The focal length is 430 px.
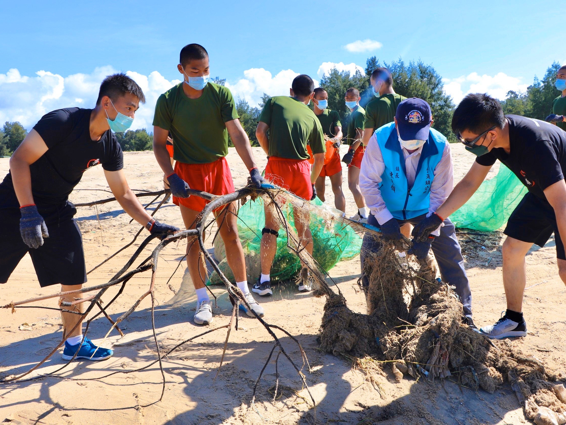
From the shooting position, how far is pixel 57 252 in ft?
8.86

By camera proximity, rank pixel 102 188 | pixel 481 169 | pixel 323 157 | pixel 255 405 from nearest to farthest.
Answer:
pixel 255 405 < pixel 481 169 < pixel 323 157 < pixel 102 188

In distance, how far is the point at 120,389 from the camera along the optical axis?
2.38 m

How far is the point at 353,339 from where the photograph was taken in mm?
2795

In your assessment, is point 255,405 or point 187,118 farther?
point 187,118

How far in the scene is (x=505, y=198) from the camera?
5.16 m

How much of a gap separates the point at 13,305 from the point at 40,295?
2515mm

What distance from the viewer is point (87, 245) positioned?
590cm

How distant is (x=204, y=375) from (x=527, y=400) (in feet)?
6.19

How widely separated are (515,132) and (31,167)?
2.87 m

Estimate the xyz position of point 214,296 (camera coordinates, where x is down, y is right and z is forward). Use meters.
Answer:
(0.49, -0.41, 2.53)

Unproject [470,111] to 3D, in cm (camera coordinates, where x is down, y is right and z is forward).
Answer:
(-58, 108, 246)

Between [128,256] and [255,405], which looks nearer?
[255,405]

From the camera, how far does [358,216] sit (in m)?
6.04

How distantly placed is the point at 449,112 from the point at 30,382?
32323mm

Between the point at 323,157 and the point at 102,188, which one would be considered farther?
the point at 102,188

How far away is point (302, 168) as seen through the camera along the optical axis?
162 inches

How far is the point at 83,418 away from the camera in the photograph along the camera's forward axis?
84.6 inches

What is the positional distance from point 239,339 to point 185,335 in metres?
0.42

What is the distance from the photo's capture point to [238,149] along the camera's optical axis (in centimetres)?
344

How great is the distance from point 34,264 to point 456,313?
270 centimetres

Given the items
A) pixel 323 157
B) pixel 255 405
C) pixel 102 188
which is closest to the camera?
pixel 255 405

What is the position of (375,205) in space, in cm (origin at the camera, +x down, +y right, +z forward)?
(-5, 65, 298)
